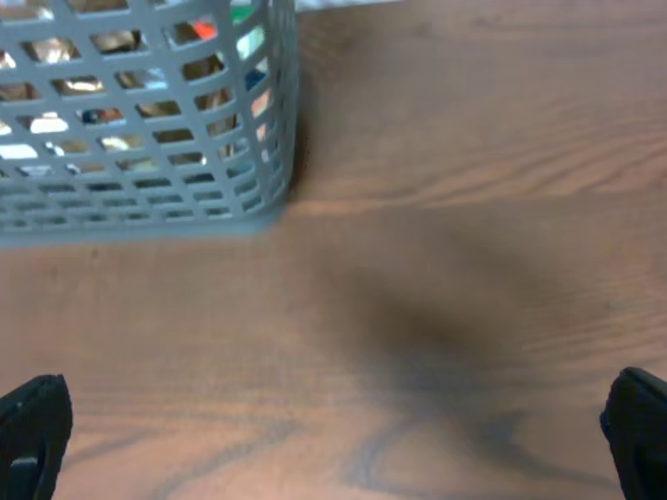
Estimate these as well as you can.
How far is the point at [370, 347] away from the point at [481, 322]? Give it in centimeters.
The Euclidean distance from the point at [370, 347] to the point at [481, 322] measures 8.7 cm.

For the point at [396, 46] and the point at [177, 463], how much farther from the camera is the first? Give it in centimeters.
In this image, the point at [396, 46] is behind the point at [177, 463] by roughly 22.4 cm.

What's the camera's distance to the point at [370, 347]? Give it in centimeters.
The estimated depth of the point at [370, 347] from the camera is 34.3 cm.

